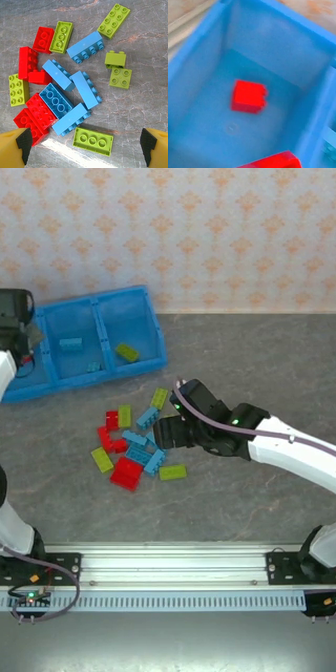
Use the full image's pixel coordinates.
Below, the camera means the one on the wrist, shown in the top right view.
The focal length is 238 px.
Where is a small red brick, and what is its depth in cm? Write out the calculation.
Pixel: (248, 96)
Endpoints: (231, 94), (265, 99)
Size in pixels = sqrt((265 - 231)^2 + (99 - 94)^2) = 34 px
Physical size: about 4.4 cm
Distance = focal length * physical size / size in pixels = 238 * 4.4 / 34 = 30.8 cm
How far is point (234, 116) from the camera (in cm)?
32.6
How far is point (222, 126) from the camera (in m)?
0.318
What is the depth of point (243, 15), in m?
0.287
